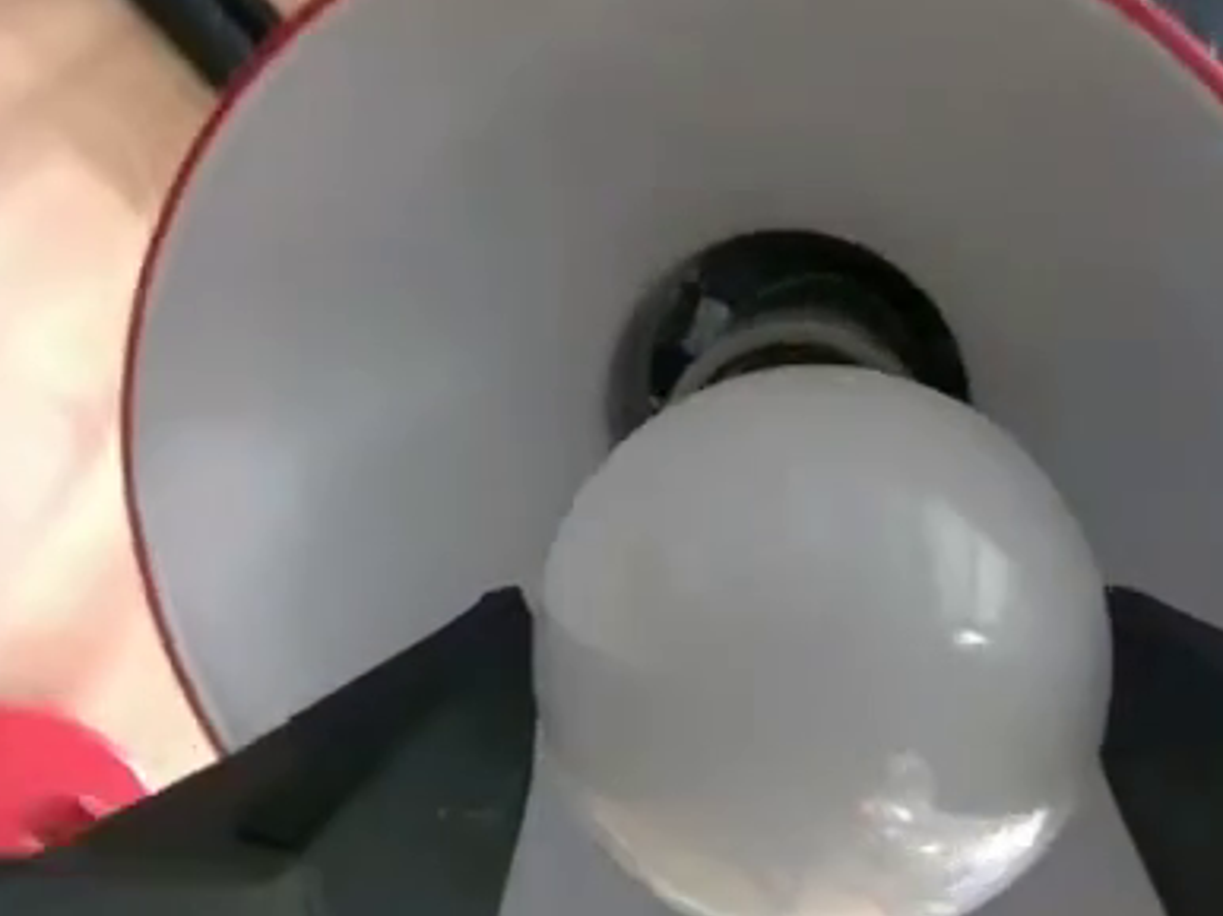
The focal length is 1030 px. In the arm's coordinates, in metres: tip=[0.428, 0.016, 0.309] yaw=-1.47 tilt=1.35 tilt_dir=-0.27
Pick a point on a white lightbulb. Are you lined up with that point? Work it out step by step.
White lightbulb: pixel (819, 645)
Spot straight below the gripper: (819, 631)
Gap right in the picture ~ -0.013 m
Gap up in the picture ~ -0.013 m
Picture right, in the arm's axes = (cos(yaw), sin(yaw)) = (cos(-1.47), sin(-1.47)) = (0.101, -0.995)
Picture up, in the arm's axes = (-sin(yaw), cos(yaw)) = (0.995, 0.101)
Move = gap right * picture right + gap up * picture up = -0.013 * (0.101, -0.995) + (-0.013) * (0.995, 0.101) = (-0.014, 0.012) m
Target = tip + move = (0.428, 0.016) + (-0.014, 0.012) = (0.414, 0.028) m
Distance to move = sqrt((-0.014)**2 + 0.012**2) = 0.018 m
Lined up (within 0.02 m)? 0.018 < 0.02, so yes
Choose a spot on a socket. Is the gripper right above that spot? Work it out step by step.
Socket: pixel (781, 328)
Spot straight below the gripper: (819, 631)
Gap right in the picture ~ -0.004 m
Gap up in the picture ~ 0.048 m
Picture right, in the arm's axes = (cos(yaw), sin(yaw)) = (cos(-1.47), sin(-1.47)) = (0.101, -0.995)
Picture up, in the arm's axes = (-sin(yaw), cos(yaw)) = (0.995, 0.101)
Move = gap right * picture right + gap up * picture up = -0.004 * (0.101, -0.995) + 0.048 * (0.995, 0.101) = (0.047, 0.009) m
Target = tip + move = (0.428, 0.016) + (0.047, 0.009) = (0.475, 0.025) m
Distance to move = sqrt(0.047**2 + 0.009**2) = 0.048 m
Lined up (within 0.02 m)? 0.048 >= 0.02, so no
